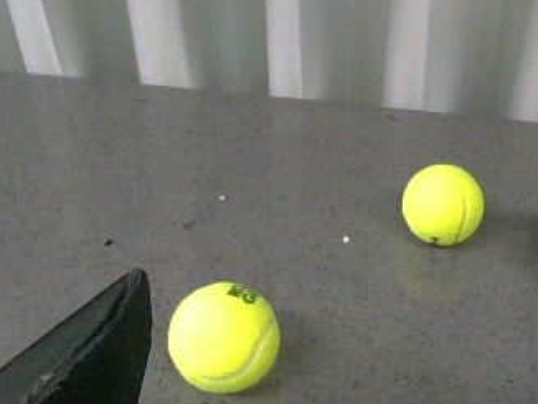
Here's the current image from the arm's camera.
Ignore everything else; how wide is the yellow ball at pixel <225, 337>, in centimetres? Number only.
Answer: 6.4
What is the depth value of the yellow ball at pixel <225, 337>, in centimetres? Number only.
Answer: 37.6
